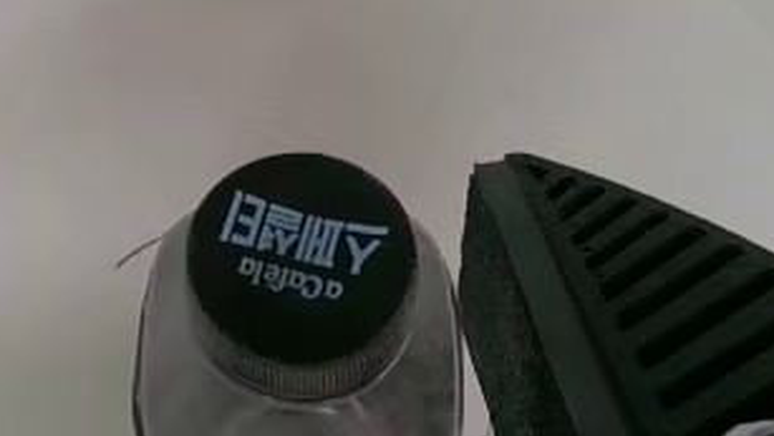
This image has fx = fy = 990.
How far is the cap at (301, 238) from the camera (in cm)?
16.4
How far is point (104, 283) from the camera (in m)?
0.337
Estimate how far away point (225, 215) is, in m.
0.166
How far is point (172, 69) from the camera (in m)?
0.382
